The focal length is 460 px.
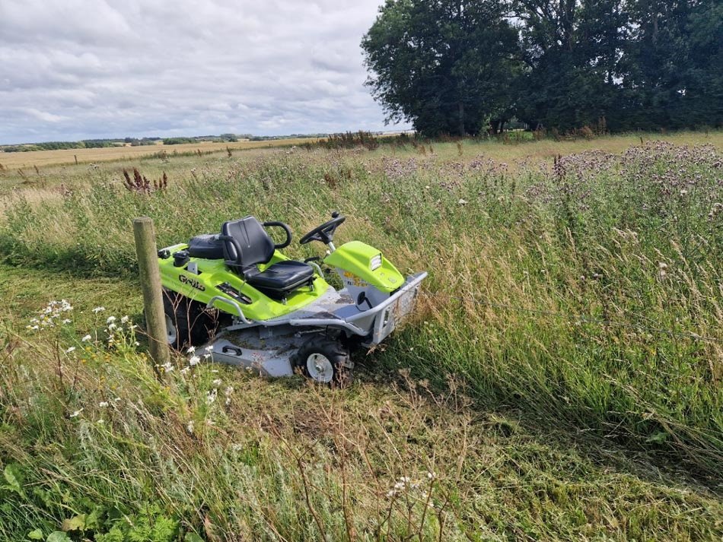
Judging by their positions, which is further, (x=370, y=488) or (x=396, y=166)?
(x=396, y=166)

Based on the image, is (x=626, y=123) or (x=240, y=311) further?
(x=626, y=123)

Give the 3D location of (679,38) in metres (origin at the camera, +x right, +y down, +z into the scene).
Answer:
(16.74, -12.27, 24.41)

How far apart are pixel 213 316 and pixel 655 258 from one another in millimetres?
3555

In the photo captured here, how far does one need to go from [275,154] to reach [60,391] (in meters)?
12.9

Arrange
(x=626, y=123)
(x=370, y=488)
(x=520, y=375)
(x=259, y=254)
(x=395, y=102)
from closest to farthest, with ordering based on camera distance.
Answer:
(x=370, y=488)
(x=520, y=375)
(x=259, y=254)
(x=626, y=123)
(x=395, y=102)

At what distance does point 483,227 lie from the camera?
491 cm

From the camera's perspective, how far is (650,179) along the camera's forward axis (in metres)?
4.82

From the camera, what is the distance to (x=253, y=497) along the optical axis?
1950mm

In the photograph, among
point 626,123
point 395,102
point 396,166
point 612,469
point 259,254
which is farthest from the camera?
point 395,102

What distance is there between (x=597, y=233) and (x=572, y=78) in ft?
89.9

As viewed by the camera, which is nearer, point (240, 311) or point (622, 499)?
point (622, 499)

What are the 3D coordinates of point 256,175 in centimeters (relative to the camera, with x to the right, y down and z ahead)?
(-214, -195, 940)

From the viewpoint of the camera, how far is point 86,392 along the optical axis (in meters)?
2.67

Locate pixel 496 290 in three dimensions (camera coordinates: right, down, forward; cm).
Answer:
(109, 16, 374)

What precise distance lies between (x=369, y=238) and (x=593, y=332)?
9.67ft

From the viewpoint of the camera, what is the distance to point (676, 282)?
3336 mm

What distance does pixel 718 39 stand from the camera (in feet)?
78.4

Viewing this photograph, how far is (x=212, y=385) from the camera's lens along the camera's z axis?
3.32 meters

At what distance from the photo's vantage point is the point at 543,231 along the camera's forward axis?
4.15 meters

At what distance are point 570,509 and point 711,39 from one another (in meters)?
30.1

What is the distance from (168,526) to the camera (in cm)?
199

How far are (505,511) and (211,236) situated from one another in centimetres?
331
